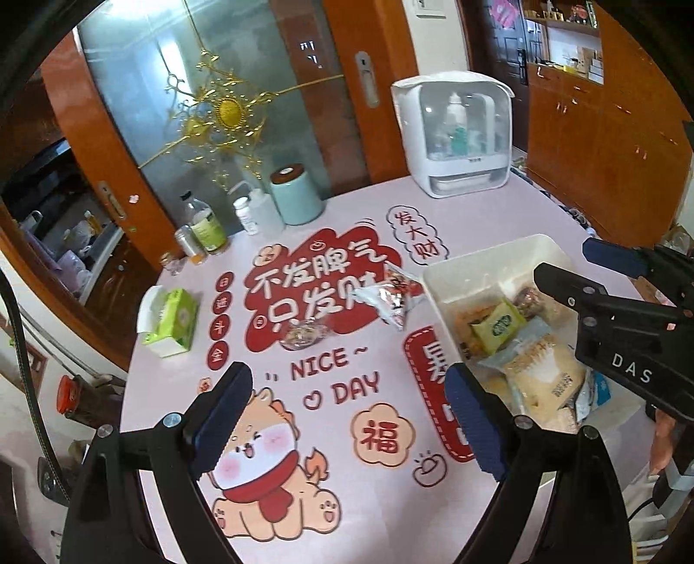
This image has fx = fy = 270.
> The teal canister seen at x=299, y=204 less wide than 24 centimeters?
yep
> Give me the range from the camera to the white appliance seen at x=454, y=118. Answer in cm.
about 46.7 centimeters
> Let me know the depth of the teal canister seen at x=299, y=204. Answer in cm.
about 61.4 centimeters
